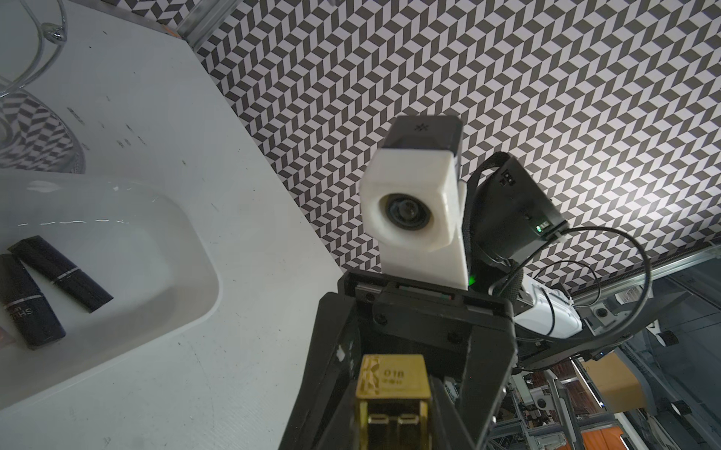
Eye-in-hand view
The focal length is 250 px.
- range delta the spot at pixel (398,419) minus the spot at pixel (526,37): -45.1 cm
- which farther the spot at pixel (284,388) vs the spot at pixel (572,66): the spot at pixel (572,66)
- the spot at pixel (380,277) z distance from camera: 14.9 cm
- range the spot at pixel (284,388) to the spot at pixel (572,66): 81.6 cm
